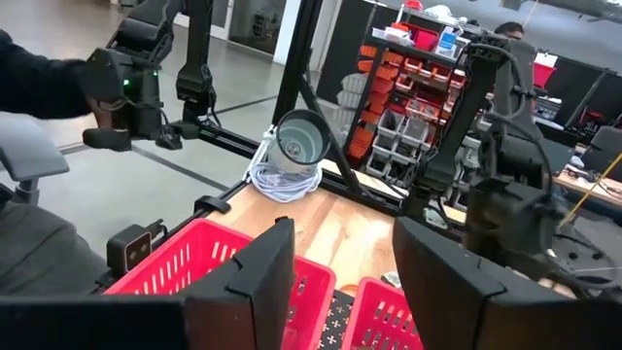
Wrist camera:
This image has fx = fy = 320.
Input: The surface at column 367, row 146 and the surface at column 428, row 81: which of them is farther from the lens?
Output: the surface at column 367, row 146
Input: depth from camera for the surface at column 168, row 160
Output: 2.25 m
Input: Order the surface at column 344, row 139 and the surface at column 194, row 169 by distance to the camera: which is closest?
Output: the surface at column 194, row 169
Input: How far back from the lens is the surface at column 389, row 174?
Output: 2.39 m
Input: How far into the scene is the surface at column 58, row 129, counting from the camera?
Output: 2.21 m
Input: What's the straight distance from the surface at column 367, row 146 over to the surface at column 344, row 139?
Output: 0.29 m
